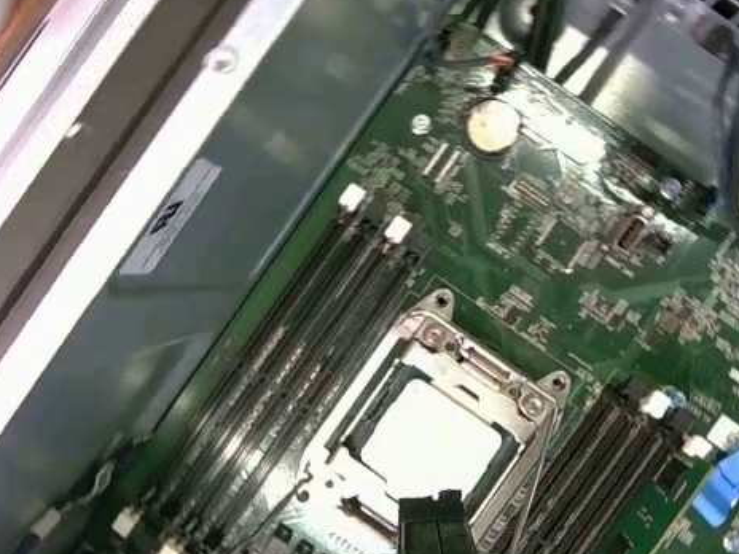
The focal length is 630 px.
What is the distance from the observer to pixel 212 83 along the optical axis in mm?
99

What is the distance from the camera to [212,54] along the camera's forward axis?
0.10 m

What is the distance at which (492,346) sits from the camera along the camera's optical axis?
24.5 centimetres

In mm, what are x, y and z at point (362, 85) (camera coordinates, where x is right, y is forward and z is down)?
(-2, 213, -65)

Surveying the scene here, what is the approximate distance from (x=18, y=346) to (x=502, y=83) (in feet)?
0.65

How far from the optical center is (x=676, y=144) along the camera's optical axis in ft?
0.84

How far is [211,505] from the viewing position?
24.8 centimetres

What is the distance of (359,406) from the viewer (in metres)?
0.24

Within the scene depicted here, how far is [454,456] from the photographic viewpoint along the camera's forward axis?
237 millimetres

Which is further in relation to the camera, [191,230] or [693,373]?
[693,373]

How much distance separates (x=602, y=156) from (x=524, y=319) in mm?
71

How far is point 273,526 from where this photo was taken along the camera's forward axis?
0.25m

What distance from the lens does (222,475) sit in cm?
24.9

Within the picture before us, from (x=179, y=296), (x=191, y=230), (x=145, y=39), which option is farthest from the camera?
(x=179, y=296)

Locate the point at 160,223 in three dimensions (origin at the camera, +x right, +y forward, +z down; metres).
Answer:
(-0.044, 0.136, -0.011)

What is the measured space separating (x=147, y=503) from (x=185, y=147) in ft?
0.61

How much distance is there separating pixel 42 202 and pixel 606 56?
0.762 feet

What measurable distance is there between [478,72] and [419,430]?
14.0 cm

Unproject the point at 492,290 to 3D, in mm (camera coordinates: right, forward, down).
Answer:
(48, 245, 5)

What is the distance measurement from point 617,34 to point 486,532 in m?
0.21

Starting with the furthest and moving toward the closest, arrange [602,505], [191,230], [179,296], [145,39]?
[602,505], [179,296], [191,230], [145,39]

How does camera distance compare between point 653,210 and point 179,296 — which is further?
point 653,210
